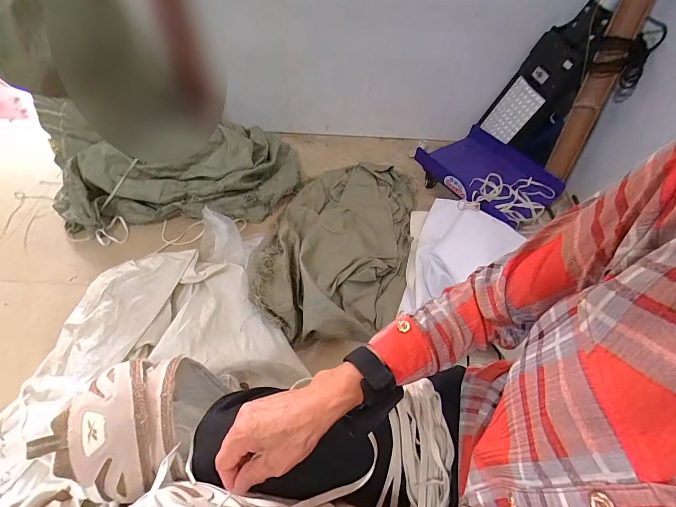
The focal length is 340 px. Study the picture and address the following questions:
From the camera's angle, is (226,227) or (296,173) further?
(296,173)

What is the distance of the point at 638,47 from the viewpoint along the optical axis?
0.972 m

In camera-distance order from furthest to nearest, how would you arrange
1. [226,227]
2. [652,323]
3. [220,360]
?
[226,227]
[220,360]
[652,323]

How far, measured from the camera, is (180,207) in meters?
1.064

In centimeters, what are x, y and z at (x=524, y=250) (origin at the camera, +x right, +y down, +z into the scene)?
(16.8, -0.3, 30.6)

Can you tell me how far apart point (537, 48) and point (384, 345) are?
132.0 centimetres

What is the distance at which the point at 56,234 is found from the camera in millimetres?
1035

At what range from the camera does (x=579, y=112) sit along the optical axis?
3.396 feet

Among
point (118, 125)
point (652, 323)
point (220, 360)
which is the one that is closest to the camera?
point (652, 323)

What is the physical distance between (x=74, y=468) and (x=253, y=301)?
0.500m

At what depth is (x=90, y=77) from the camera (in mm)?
1002

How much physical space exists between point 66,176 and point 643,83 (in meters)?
1.805

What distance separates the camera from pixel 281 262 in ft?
2.950

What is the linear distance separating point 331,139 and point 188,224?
69.6cm

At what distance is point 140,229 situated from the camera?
42.09 inches

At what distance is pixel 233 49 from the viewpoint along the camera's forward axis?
44.66 inches

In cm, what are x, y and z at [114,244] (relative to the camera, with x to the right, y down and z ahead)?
(-68.0, -2.7, 102.9)

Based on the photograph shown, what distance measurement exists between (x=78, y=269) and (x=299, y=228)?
64.2 cm

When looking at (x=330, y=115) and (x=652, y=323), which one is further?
(x=330, y=115)

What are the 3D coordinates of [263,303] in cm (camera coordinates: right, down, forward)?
(-17.9, 12.1, 81.8)

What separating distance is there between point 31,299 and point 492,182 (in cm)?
145.3

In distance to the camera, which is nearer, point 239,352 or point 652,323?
point 652,323

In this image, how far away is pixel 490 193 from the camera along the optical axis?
1158 millimetres
